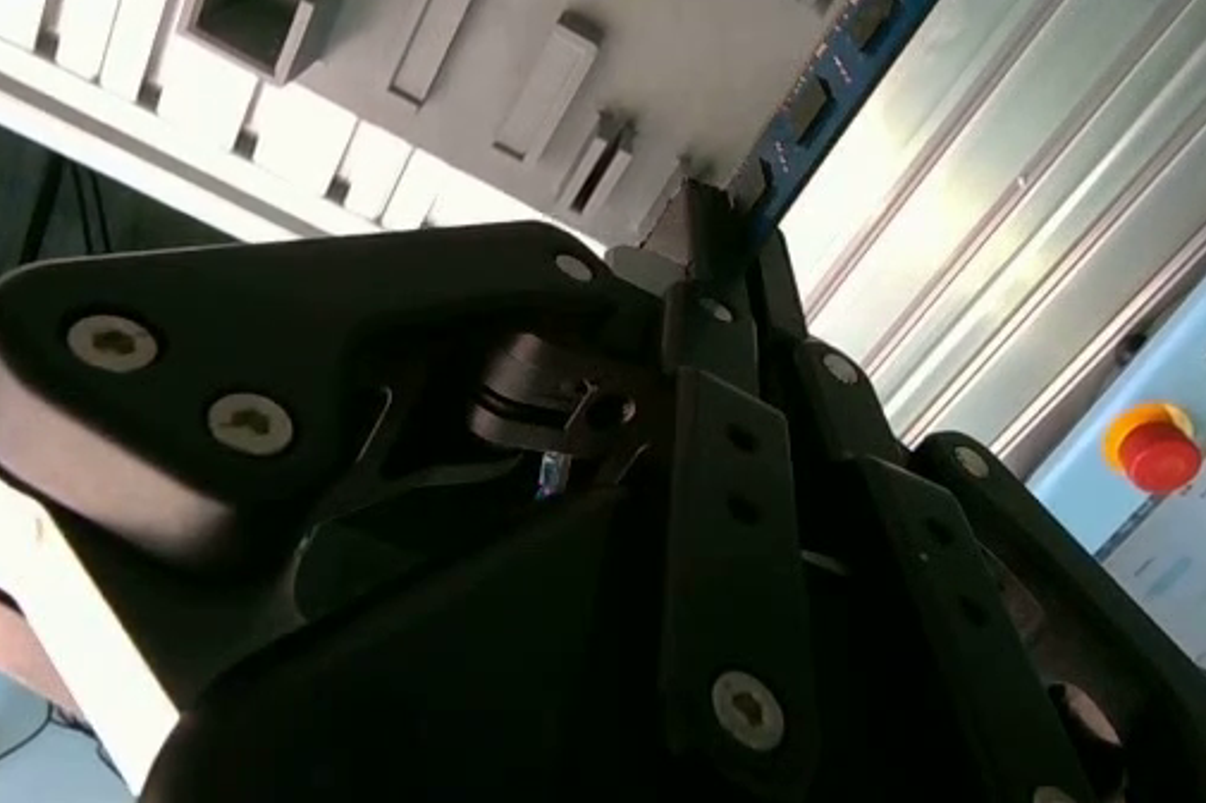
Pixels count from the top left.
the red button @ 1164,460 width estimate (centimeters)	3
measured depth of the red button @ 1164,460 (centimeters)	38
